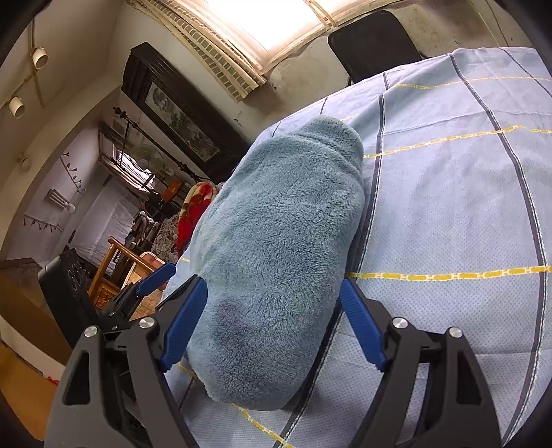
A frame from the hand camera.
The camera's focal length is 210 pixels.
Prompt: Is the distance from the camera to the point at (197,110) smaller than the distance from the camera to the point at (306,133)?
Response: No

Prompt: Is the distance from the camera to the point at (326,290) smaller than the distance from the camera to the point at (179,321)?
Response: No

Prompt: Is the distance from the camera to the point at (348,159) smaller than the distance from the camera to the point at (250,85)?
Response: Yes

